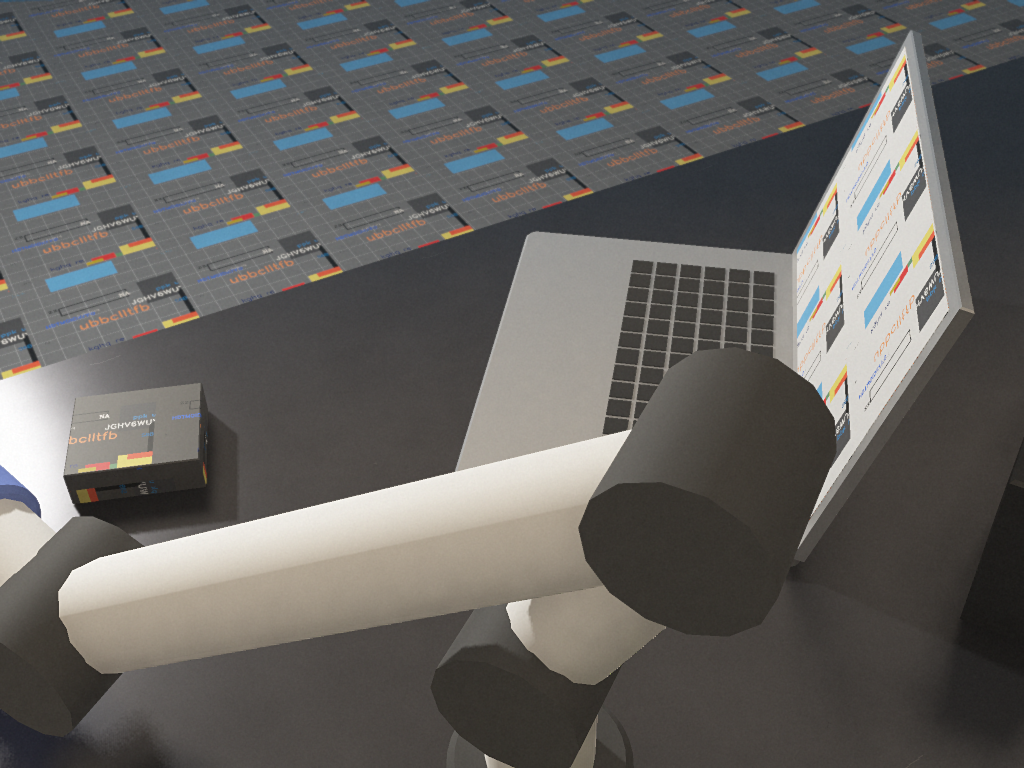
Quick one: the laptop at pixel (797, 308) nearer the lens than pixel (61, 633)? Answer: no
Estimate depth: pixel (626, 421). Report lengths in m. Tell me briefly. Answer: 0.807 m, roughly.
Of the two, the box at pixel (137, 443) and pixel (537, 95), which is closest to the camera? Tell me briefly. Answer: The box at pixel (137, 443).
Distance of pixel (306, 16) from the lens? Report lengths in m. Tell me briefly. Answer: 3.031 m.
